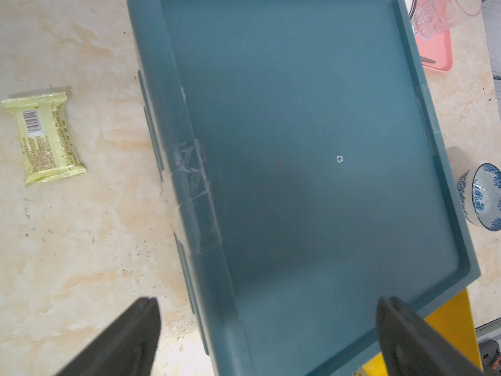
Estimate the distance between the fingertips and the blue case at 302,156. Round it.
The fingertips are 7 cm from the blue case at 302,156.
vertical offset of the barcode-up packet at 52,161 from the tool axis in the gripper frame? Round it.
For the arm to point straight at the barcode-up packet at 52,161, its up/down shift in the end effector's frame is 4 cm down.
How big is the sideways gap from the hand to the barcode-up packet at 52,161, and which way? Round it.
Best guess: 22 cm left.
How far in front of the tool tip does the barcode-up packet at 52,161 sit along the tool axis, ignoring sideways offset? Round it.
Around 18 cm forward.
